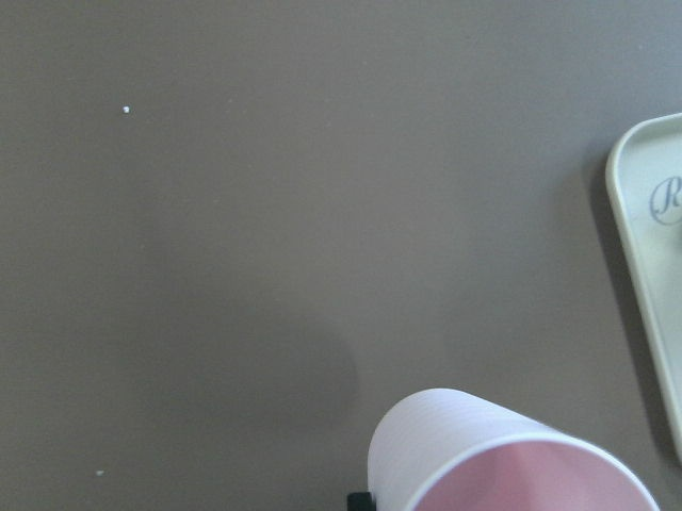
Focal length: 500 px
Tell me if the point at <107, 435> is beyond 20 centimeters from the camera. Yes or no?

Yes

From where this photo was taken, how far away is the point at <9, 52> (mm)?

~262 millimeters

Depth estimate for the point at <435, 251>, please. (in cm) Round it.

~28 centimeters

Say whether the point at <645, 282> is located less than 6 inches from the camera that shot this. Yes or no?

No

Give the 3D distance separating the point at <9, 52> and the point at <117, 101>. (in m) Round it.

~0.06 meters

